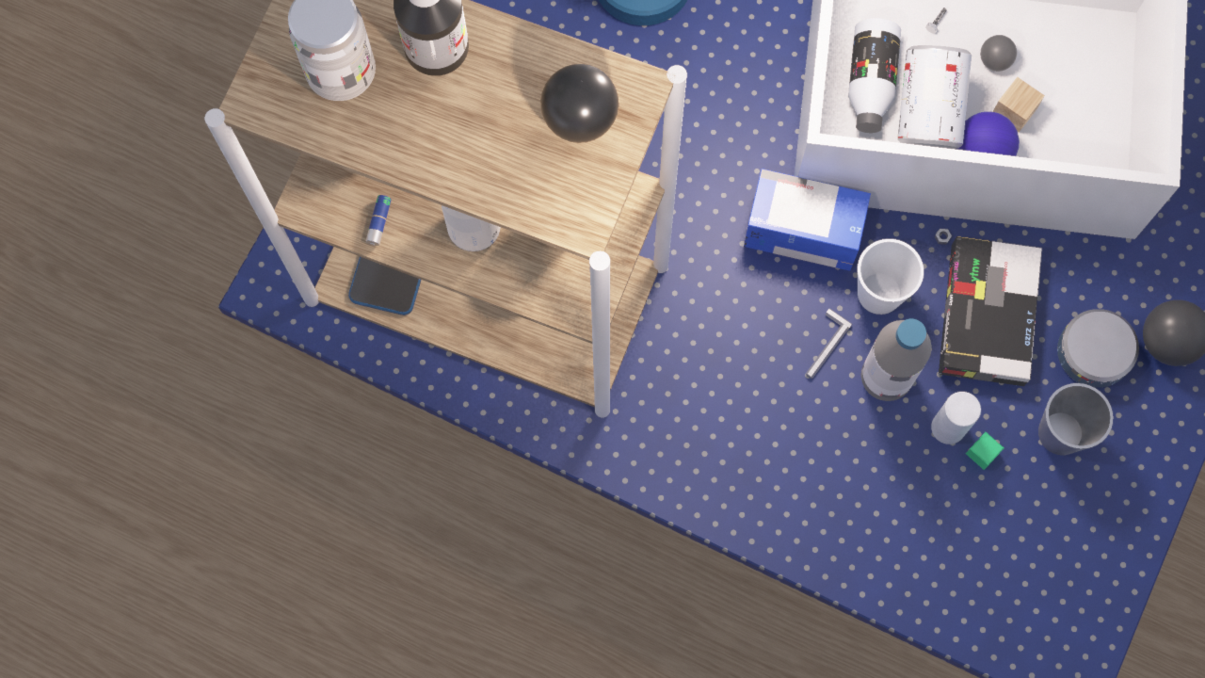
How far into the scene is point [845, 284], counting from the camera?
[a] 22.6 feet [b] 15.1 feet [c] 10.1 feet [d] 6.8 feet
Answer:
d
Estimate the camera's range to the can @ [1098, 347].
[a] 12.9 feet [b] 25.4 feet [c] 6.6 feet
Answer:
c
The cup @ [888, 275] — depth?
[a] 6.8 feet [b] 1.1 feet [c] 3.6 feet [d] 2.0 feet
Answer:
a
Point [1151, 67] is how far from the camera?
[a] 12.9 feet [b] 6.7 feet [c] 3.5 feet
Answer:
b
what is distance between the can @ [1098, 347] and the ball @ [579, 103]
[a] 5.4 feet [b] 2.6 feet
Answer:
b
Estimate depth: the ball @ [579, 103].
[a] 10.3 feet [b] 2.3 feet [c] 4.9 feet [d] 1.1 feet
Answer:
c
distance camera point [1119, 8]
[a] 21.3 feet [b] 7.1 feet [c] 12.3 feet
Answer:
b
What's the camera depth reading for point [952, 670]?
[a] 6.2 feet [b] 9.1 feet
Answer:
b
